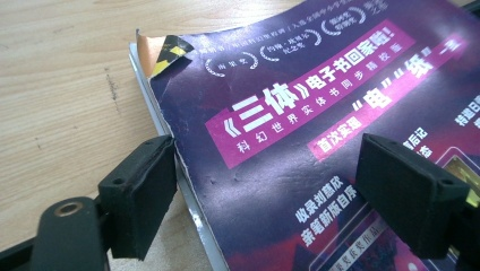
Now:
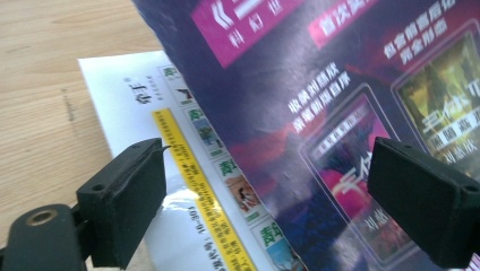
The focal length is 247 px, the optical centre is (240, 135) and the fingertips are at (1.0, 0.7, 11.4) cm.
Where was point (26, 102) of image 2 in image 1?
[72, 80]
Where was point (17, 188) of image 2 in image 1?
[66, 162]
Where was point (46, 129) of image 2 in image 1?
[91, 107]
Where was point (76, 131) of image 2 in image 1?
[119, 110]
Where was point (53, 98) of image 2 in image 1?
[97, 77]
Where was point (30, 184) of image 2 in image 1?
[78, 160]
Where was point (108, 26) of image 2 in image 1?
[146, 6]
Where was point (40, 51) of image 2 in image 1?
[83, 31]
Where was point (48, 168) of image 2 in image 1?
[94, 145]
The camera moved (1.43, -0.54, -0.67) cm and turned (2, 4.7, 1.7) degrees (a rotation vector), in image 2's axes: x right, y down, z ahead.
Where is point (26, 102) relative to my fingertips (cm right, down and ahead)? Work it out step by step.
Match in image 1: (72, 80)
Lens distortion: small
Without the rotation = (72, 80) rotated by (-2, -4.7, -1.7) degrees = (40, 91)
Shift in x = 40 - 26 = 14 px
Pixels from centre = 40 - 240 = -200 px
Depth = (focal length * move right - pixels from centre * move ahead) / shift = (247 * 1.43 - (-200) * (-0.67)) / 14 = (353.21 - 134) / 14 = 219.21 / 14 = 15.7 cm
Right of the camera ≈ -13.8 cm
Down from the camera ≈ -2.1 cm
Offset = (right, down, depth) - fingertips = (-13.8, -2.1, 15.7) - (1.0, 0.7, 11.4) = (-14.8, -2.8, 4.3) cm
Is that point where the fingertips would close? no
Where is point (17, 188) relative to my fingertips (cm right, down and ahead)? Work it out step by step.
Match in image 1: (66, 162)
Lens distortion: small
Without the rotation = (66, 162) rotated by (-2, -4.7, -1.7) degrees = (34, 179)
Shift in x = 34 - 17 = 17 px
Pixels from centre = 34 - 240 = -206 px
Depth = (focal length * move right - pixels from centre * move ahead) / shift = (247 * 1.43 - (-206) * (-0.67)) / 17 = (353.21 - 138.02) / 17 = 215.19 / 17 = 12.7 cm
Right of the camera = (x - centre x) * depth / focal length = (17 - 240) * 12.7 / 247 = -11.5 cm
Down from the camera = (y - centre y) * depth / focal length = (188 - 135) * 12.7 / 247 = 2.7 cm
Offset = (right, down, depth) - fingertips = (-11.5, 2.7, 12.7) - (1.0, 0.7, 11.4) = (-12.5, 2.0, 1.3) cm
Is that point where the fingertips would close? no
